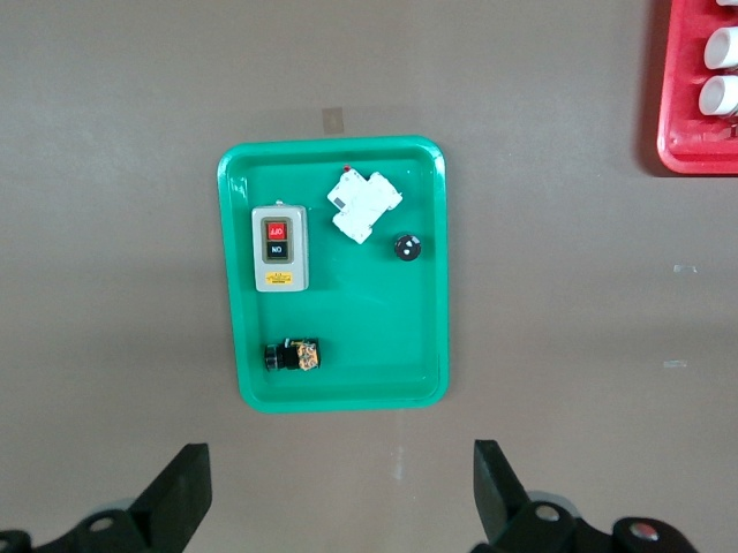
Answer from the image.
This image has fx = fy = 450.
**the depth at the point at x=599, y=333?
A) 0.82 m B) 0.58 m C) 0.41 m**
B) 0.58 m

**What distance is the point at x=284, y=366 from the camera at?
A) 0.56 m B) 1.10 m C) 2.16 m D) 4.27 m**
A) 0.56 m

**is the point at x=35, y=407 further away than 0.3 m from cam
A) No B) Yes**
B) Yes

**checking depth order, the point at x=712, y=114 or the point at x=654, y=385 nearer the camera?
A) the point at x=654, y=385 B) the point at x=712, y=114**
B) the point at x=712, y=114

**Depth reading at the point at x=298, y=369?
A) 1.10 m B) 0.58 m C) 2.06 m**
B) 0.58 m

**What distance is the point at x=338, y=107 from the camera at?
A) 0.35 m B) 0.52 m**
B) 0.52 m

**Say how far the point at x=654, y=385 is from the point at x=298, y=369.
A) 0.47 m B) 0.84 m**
A) 0.47 m

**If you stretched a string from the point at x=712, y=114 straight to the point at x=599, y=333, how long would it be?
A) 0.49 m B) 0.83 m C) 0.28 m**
C) 0.28 m

